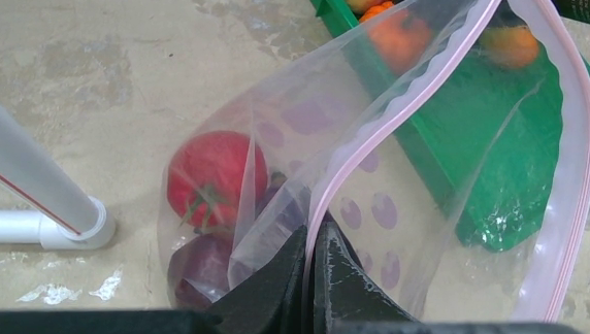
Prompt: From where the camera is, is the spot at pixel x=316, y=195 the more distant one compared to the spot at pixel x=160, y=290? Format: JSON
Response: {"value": false}

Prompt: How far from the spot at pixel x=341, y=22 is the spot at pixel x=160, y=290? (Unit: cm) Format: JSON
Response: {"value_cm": 29.8}

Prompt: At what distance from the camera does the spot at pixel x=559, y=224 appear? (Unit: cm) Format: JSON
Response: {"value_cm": 15.6}

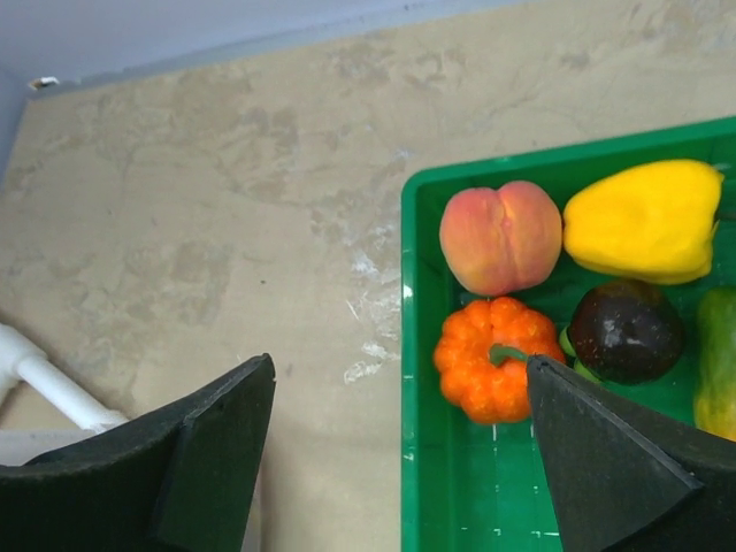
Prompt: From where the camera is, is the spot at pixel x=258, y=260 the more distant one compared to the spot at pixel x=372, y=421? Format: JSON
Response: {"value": true}

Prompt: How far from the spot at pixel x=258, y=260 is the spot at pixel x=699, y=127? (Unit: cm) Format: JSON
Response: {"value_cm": 35.7}

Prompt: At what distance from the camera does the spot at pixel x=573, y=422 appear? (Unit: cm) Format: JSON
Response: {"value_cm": 10.6}

